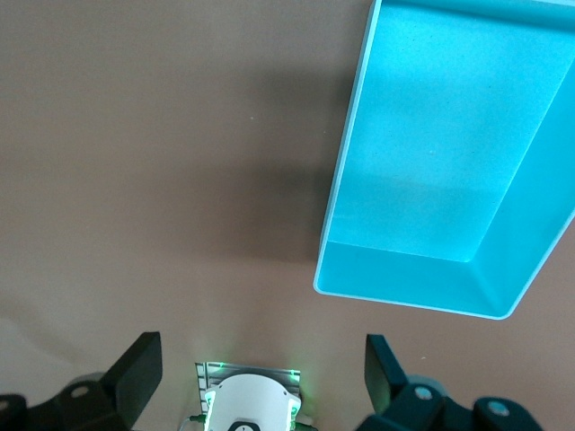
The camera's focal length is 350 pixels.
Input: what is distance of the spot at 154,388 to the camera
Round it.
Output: Approximately 6 in.
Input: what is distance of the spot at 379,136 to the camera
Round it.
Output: Approximately 16 in.
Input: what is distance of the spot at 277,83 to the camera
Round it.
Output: Approximately 16 in.
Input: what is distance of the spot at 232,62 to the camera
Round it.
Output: Approximately 15 in.
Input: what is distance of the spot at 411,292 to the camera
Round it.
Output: Approximately 17 in.
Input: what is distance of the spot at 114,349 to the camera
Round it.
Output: Approximately 26 in.
